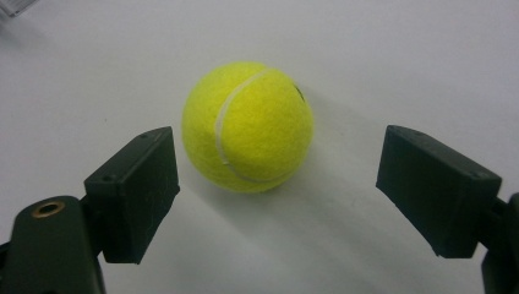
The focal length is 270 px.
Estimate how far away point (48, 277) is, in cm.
4.8
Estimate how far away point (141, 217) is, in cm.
7.4
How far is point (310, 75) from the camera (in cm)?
18.5
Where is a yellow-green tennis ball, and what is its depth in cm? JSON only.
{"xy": [247, 119], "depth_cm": 10.6}
